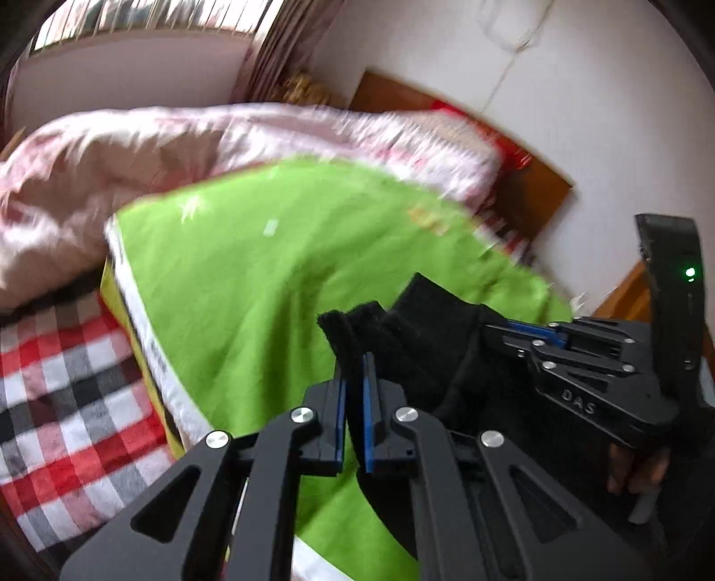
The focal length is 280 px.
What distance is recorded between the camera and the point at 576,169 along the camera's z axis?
1.00m

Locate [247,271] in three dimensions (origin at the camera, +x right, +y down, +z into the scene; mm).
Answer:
(-75, -16, 179)

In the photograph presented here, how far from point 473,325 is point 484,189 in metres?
0.97

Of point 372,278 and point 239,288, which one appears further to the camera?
point 372,278

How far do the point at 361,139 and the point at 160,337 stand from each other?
1.17 m

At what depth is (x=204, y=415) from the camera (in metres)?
0.12

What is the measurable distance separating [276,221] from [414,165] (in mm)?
913

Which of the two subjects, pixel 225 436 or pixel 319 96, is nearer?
pixel 225 436

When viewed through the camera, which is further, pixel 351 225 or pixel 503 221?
pixel 503 221

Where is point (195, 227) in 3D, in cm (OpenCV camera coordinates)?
(-13.8, -5.8, 20.3)

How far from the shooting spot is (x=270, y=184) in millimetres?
270

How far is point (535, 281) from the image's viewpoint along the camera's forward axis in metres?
0.38

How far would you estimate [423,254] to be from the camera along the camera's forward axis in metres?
0.24

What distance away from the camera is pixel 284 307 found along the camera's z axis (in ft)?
0.55

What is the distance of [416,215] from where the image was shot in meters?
0.29

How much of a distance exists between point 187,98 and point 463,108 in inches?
61.43

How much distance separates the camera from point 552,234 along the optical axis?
4.020ft

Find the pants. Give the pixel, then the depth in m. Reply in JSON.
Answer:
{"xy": [402, 330], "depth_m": 0.157}
